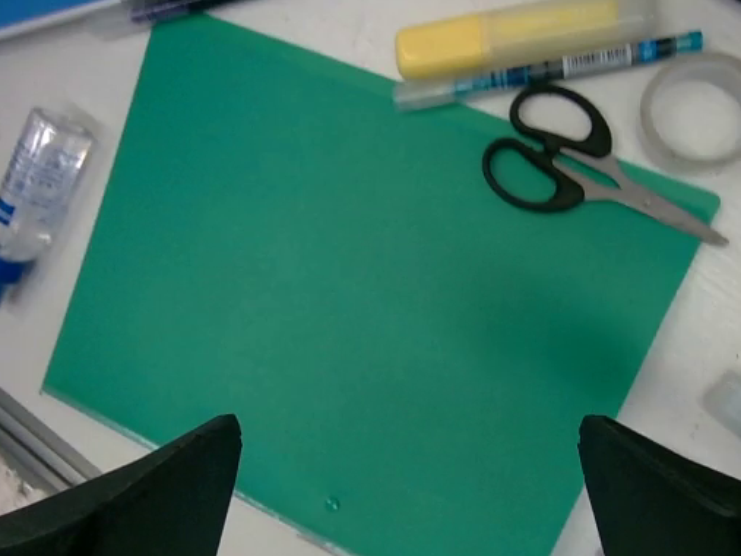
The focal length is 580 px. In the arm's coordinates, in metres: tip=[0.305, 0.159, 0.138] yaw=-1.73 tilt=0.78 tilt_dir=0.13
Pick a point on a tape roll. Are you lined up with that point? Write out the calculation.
Tape roll: pixel (724, 72)
Going straight down, the gripper lands at: (488, 358)
Gap right in the image ≈ 0.103 m
Gap up in the image ≈ 0.127 m
Image right, in the arm's axes = (cos(yaw), sin(yaw)) = (cos(-1.73), sin(-1.73)) = (-0.159, -0.987)
Image up, in the arm's axes = (-sin(yaw), cos(yaw)) = (0.987, -0.159)
Move = gap right × image right + gap up × image up = 0.103 × (-0.159, -0.987) + 0.127 × (0.987, -0.159) = (0.109, -0.122) m
Goal = tip + move = (0.305, 0.159) + (0.109, -0.122) = (0.414, 0.037) m
Distance to move = √(0.109² + (-0.122)²) = 0.164 m
Lined up (within 0.02 m)? 0.164 ≥ 0.02, so no
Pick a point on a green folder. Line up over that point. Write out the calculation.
Green folder: pixel (309, 267)
Going straight down, the gripper lands at: (488, 358)
Gap right in the image ≈ -0.096 m
Gap up in the image ≈ 0.046 m
Image right, in the arm's axes = (cos(yaw), sin(yaw)) = (cos(-1.73), sin(-1.73)) = (-0.159, -0.987)
Image up, in the arm's axes = (-sin(yaw), cos(yaw)) = (0.987, -0.159)
Move = gap right × image right + gap up × image up = -0.096 × (-0.159, -0.987) + 0.046 × (0.987, -0.159) = (0.061, 0.087) m
Goal = tip + move = (0.305, 0.159) + (0.061, 0.087) = (0.366, 0.246) m
Distance to move = √(0.061² + 0.087²) = 0.106 m
Lined up before the move (within 0.02 m)? 0.106 ≥ 0.02, so no
